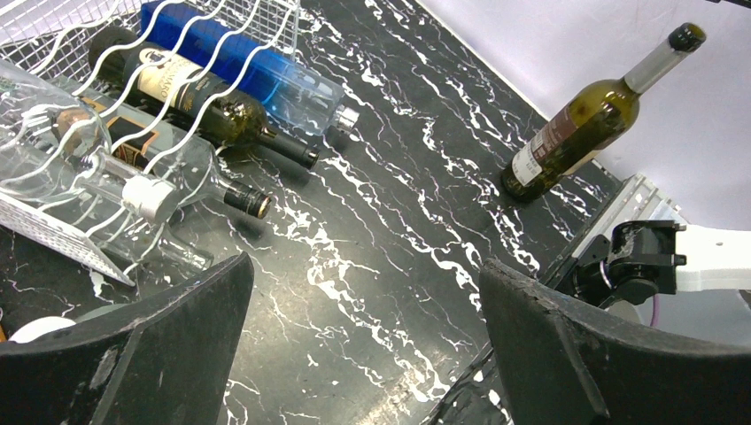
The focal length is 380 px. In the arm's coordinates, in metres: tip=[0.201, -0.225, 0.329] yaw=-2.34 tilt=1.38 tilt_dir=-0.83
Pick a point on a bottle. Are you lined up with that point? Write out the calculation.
Bottle: at (595, 119)
Where the gripper would land if it went straight down: (288, 363)
Offset right in the picture ≈ 0.322 m
Offset up in the picture ≈ 0.264 m
Picture right, in the arm's axes = (cos(yaw), sin(yaw)) = (cos(-2.34), sin(-2.34)) = (-0.696, -0.718)
Picture up, in the arm's axes = (-sin(yaw), cos(yaw)) = (0.718, -0.696)
Move = offset right × picture right + offset up × picture up = 0.322 × (-0.696, -0.718) + 0.264 × (0.718, -0.696) = (-0.035, -0.415) m
Goal = tip + move = (0.201, -0.225) + (-0.035, -0.415) = (0.166, -0.640) m
Distance to move = √((-0.035)² + (-0.415)²) = 0.416 m
Lined up (within 0.02 m)? 0.416 ≥ 0.02, so no
